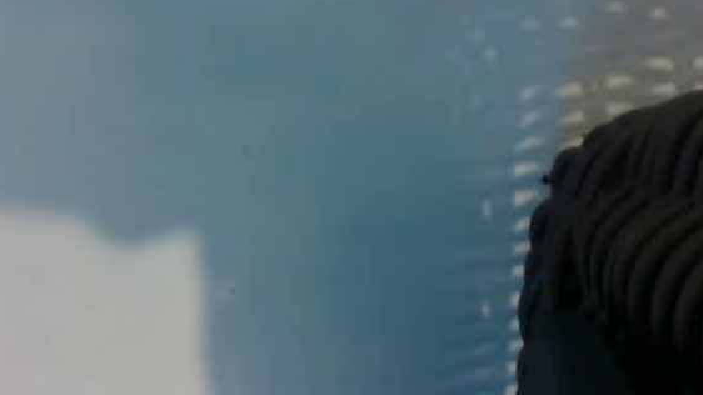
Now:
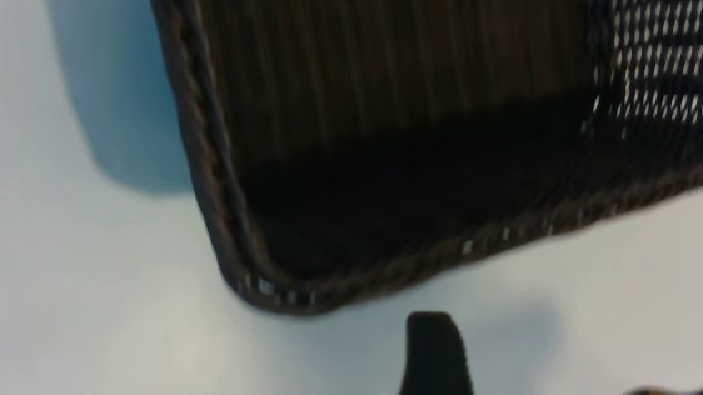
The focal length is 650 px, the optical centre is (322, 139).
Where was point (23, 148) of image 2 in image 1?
out of view
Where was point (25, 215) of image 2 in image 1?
out of view
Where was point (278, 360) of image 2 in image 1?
out of view
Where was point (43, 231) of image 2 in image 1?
out of view
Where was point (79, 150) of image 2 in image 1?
out of view
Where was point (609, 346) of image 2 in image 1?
out of view
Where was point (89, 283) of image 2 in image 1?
out of view
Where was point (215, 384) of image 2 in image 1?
out of view
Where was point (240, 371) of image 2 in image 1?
out of view
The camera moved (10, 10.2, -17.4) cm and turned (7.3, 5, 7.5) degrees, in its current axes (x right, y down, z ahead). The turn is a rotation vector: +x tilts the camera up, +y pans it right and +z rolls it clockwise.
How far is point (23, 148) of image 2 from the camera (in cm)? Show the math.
Match in image 1: out of view, so can't triangulate
Depth by eye ≈ 28.5 cm
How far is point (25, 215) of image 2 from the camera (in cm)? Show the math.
Match in image 1: out of view, so can't triangulate
Depth by eye ≈ 28.8 cm
